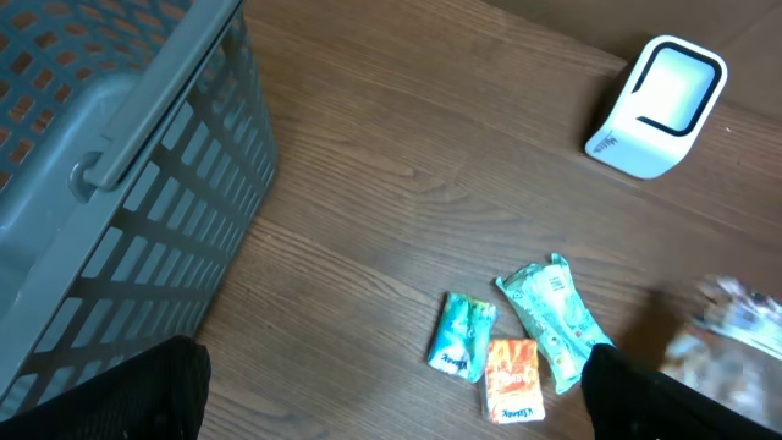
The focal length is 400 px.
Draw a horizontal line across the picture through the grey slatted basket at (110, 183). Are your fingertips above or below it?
below
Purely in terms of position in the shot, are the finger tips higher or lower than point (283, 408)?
higher
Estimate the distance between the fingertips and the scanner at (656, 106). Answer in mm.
~446 millimeters
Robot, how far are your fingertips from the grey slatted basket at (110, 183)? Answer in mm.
~131 millimeters
